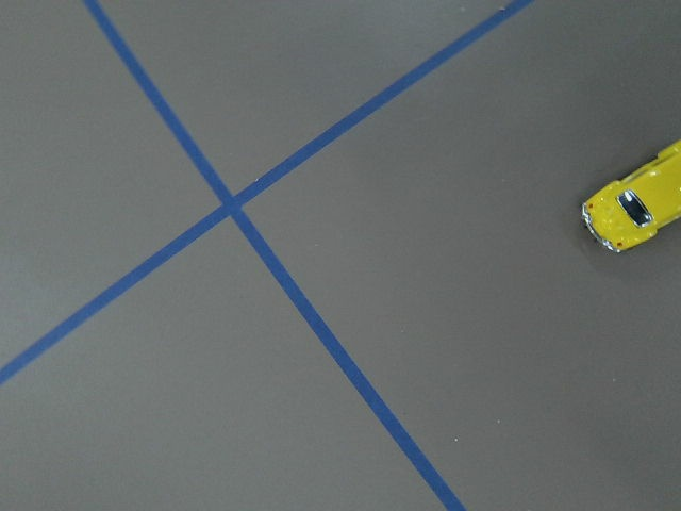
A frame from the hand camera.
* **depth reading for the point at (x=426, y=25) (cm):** 38.5
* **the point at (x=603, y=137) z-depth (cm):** 36.3
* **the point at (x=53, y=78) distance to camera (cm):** 39.4
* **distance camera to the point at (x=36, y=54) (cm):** 39.9
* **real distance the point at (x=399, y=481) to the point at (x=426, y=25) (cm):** 33.6
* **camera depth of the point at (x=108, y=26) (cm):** 40.0
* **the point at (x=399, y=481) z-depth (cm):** 32.8
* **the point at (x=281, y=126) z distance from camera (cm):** 37.6
